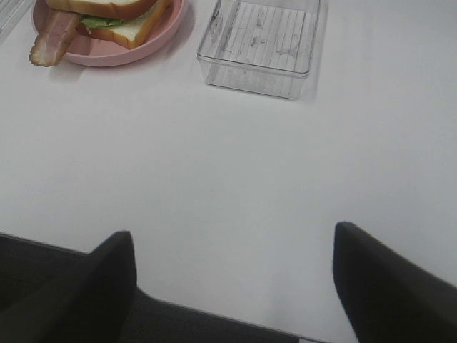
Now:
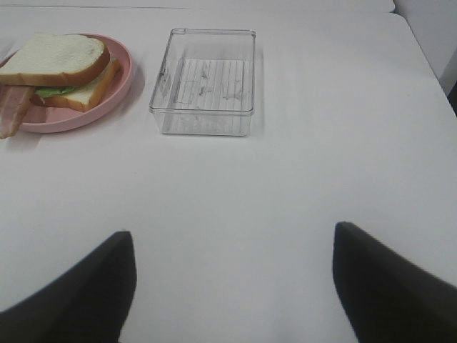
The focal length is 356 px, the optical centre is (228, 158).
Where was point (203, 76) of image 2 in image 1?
[257, 24]
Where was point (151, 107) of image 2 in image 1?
[199, 54]
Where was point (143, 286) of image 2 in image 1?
[169, 239]
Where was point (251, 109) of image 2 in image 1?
[306, 72]
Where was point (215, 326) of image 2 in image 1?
[234, 292]
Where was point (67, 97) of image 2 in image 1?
[113, 30]
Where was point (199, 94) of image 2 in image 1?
[251, 45]
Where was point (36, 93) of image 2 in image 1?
[83, 21]
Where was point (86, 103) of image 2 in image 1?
[131, 39]
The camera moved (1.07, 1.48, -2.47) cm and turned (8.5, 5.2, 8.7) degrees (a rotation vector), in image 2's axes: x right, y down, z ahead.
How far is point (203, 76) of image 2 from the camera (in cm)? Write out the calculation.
In image 1: (257, 24)
Lens distortion: small
Without the rotation = (257, 24) rotated by (-8.5, -5.2, -8.7) degrees = (208, 81)
Parallax in x = 208 − 203 = 5 px, too small to triangulate
Depth ≈ 56.5 cm
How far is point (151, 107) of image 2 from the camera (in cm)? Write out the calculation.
In image 1: (199, 54)
Lens distortion: small
Without the rotation = (199, 54) rotated by (-8.5, -5.2, -8.7) degrees = (156, 116)
Parallax in y = 116 − 107 = 9 px, too small to triangulate
Depth ≈ 45.1 cm
